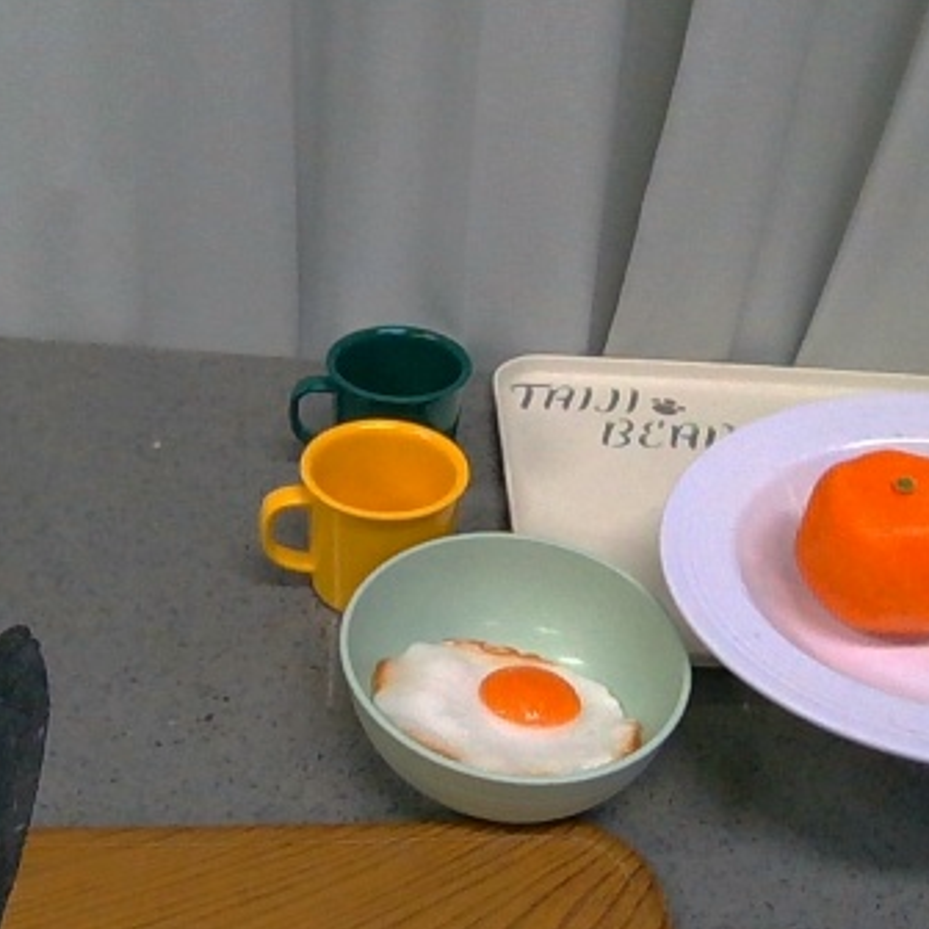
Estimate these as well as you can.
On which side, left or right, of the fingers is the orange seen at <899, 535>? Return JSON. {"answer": "right"}
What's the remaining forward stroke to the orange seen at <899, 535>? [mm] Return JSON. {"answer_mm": 271}
